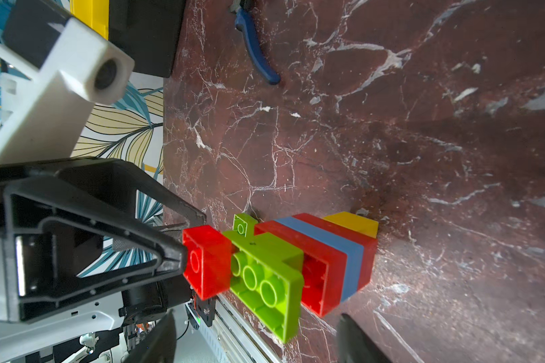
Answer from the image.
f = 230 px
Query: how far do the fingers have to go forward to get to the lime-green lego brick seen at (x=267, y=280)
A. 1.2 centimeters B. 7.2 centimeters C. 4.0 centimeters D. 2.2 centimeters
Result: D
